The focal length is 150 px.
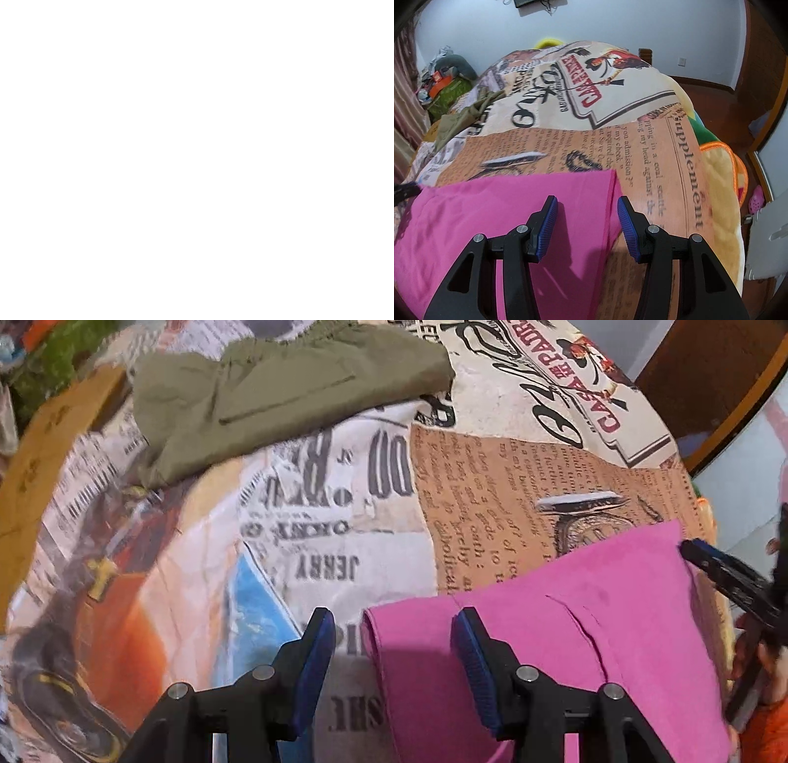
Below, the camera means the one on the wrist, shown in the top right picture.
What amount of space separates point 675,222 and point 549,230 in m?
0.114

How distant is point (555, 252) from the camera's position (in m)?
0.106

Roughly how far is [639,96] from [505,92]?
41.7 centimetres

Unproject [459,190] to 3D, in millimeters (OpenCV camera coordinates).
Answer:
(-170, 37, 148)

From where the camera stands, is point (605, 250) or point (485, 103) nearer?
point (605, 250)

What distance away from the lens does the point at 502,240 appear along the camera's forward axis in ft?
0.222

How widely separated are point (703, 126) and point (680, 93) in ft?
0.244

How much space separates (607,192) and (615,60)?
0.955 feet

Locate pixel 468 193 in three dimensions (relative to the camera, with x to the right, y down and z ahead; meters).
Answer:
(-0.149, 0.038, 0.146)

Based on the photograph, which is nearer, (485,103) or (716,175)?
(716,175)

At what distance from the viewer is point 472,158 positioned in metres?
0.224

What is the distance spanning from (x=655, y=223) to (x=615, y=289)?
71 millimetres

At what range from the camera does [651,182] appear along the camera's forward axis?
5.87 inches

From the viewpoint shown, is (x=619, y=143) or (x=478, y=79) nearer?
(x=619, y=143)

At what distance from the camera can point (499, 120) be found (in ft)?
0.859

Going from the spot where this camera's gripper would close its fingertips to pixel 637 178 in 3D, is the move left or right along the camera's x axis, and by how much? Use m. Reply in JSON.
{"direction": "right", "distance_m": 0.053}

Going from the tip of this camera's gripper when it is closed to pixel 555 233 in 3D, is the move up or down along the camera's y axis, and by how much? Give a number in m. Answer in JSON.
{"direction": "down", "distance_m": 0.022}

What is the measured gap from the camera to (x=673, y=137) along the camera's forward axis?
0.164 meters

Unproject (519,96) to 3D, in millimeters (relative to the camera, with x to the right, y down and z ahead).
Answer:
(-153, -151, 298)

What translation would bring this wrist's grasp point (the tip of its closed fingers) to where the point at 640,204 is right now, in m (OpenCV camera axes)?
(0.052, 0.004, 0.012)

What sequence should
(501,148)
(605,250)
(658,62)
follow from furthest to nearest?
(658,62) → (501,148) → (605,250)

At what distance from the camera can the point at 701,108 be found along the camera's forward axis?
100.3cm

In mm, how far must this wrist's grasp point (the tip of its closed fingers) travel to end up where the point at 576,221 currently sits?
17

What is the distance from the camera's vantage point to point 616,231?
12.5cm

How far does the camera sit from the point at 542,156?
0.196 metres

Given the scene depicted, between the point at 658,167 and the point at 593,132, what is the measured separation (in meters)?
0.103

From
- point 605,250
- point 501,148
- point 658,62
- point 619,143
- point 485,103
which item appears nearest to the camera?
point 605,250
